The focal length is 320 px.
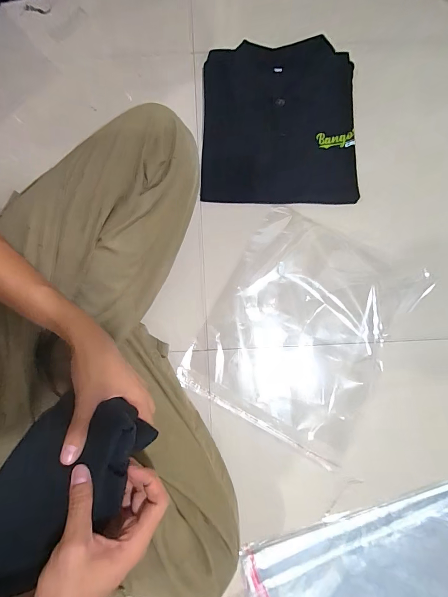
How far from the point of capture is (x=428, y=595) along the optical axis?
485 millimetres

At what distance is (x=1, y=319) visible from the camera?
0.384 meters

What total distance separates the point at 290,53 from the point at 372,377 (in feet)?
2.087

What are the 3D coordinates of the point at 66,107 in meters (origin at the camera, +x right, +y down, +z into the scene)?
(-0.344, -0.413, 0.656)

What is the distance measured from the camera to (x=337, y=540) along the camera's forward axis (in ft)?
1.598

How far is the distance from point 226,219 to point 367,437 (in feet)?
1.421

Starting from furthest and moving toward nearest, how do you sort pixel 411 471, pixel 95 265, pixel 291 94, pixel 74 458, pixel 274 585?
1. pixel 291 94
2. pixel 411 471
3. pixel 274 585
4. pixel 95 265
5. pixel 74 458

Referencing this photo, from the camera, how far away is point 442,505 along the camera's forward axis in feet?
1.658

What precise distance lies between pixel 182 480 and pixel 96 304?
0.253 metres

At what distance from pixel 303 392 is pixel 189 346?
20.1 centimetres

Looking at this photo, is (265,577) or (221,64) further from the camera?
(221,64)

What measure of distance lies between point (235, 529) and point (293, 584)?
153 mm

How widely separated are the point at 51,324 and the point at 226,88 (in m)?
0.565

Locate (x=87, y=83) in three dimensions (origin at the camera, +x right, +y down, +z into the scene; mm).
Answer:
(-296, -461, 654)

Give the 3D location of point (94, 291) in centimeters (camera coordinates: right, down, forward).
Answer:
(-17.5, -0.9, 40.8)

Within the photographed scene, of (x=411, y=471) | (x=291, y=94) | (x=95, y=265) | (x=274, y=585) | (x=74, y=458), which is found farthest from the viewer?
(x=291, y=94)

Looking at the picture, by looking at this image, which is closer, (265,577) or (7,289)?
(7,289)

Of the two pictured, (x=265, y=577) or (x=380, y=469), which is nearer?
(x=265, y=577)

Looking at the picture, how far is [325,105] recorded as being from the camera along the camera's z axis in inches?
24.36

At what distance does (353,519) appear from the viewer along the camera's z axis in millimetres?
494

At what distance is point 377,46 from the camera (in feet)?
2.201

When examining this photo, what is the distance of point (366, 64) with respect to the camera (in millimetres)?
659

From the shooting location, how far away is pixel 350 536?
0.490 meters
